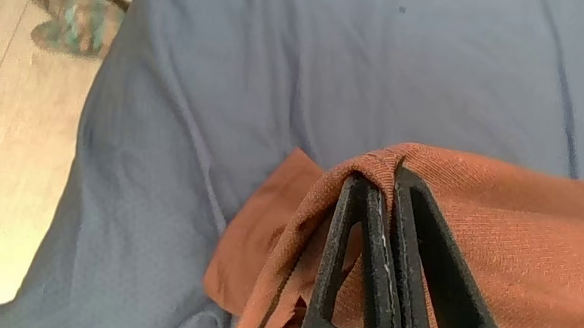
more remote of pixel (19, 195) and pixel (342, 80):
Pixel (19, 195)
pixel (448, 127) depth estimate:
65.6 centimeters
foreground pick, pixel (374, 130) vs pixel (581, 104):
Pixel (374, 130)
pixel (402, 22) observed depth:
68.6 centimeters
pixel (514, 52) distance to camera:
74.4 centimeters
